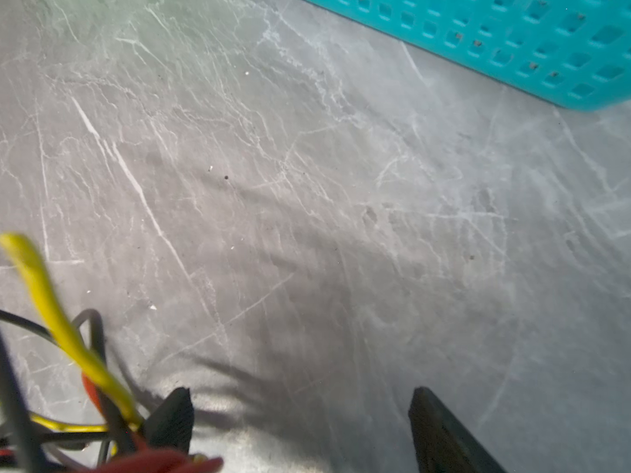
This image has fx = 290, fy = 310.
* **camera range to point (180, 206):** 14.9cm
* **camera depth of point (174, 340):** 13.7cm
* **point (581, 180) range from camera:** 13.3cm
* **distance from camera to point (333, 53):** 15.5cm
